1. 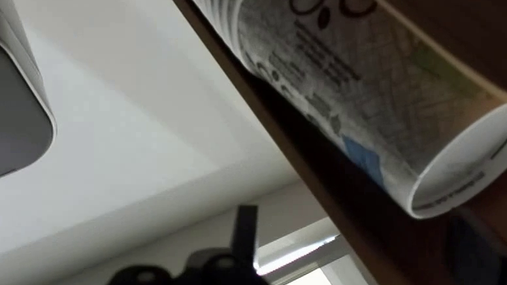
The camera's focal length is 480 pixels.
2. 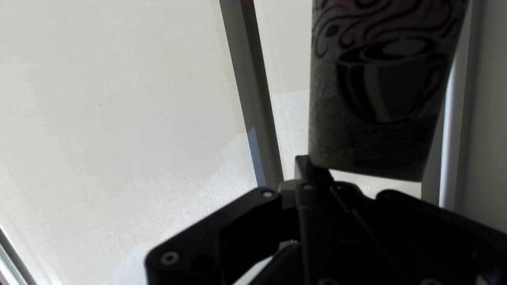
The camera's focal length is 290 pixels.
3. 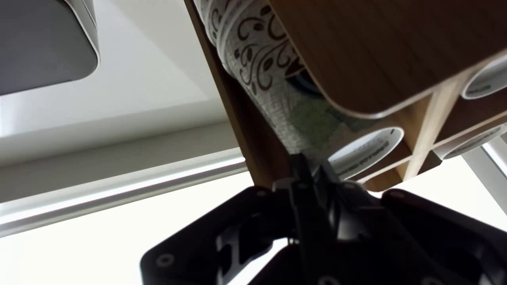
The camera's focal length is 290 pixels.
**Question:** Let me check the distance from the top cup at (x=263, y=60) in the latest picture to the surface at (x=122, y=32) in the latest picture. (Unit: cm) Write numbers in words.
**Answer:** Forty-nine centimetres

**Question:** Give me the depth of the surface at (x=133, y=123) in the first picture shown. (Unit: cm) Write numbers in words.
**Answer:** Sixty-eight centimetres

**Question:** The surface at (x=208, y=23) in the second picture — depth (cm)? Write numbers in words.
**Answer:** Eighty-three centimetres

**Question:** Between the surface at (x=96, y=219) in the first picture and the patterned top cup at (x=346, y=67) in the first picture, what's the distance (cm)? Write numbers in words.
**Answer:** Sixty-eight centimetres

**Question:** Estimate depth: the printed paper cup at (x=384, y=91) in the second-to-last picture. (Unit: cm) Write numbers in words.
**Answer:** Eleven centimetres

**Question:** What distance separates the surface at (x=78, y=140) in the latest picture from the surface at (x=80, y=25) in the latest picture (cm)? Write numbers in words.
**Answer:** Fifty-nine centimetres

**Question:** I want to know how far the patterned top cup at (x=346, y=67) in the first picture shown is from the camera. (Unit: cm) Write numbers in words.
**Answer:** Eighteen centimetres

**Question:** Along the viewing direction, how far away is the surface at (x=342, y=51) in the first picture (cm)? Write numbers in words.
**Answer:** Eighteen centimetres

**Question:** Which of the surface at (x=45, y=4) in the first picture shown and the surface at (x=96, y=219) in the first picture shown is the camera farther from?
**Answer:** The surface at (x=96, y=219) in the first picture shown

